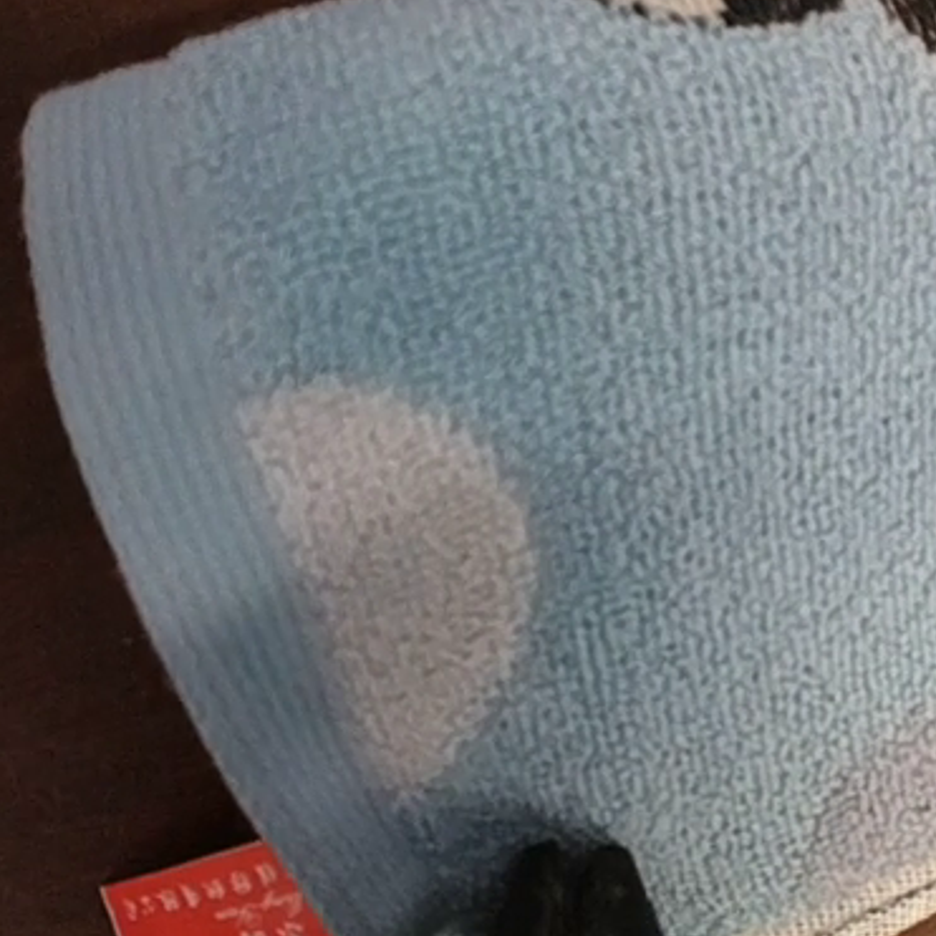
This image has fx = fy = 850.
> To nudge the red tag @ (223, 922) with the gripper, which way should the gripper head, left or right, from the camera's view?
left
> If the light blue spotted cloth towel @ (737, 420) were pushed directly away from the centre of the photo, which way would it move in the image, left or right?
right
